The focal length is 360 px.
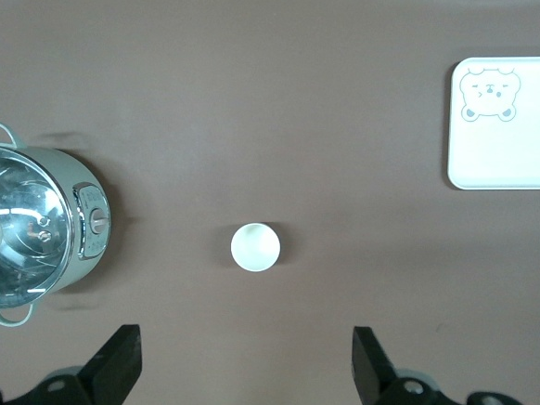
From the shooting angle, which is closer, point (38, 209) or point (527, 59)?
point (38, 209)

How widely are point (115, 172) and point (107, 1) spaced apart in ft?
0.960

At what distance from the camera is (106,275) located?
65.9 cm

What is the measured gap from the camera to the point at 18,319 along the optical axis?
2.162 ft

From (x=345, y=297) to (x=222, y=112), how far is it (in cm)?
39.7

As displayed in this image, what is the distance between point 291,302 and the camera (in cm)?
65.4

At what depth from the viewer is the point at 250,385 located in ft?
2.193

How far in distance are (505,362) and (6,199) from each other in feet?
2.968

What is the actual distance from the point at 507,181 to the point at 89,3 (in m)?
0.786

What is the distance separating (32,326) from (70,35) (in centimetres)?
53.7

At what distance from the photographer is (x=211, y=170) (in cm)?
63.9

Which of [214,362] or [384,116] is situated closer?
[384,116]

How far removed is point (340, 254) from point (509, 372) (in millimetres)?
387

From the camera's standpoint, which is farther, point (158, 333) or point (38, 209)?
point (158, 333)

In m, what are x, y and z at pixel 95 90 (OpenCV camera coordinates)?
(-0.308, -0.197, 0.633)

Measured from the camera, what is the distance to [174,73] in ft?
2.058

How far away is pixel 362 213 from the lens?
0.639 meters

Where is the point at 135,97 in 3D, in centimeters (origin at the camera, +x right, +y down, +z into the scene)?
(-23.7, -18.3, 63.2)

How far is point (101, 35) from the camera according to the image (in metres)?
0.625

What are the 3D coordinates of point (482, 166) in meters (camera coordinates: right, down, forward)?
(0.368, -0.062, 0.623)

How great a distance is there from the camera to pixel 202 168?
63.9 cm
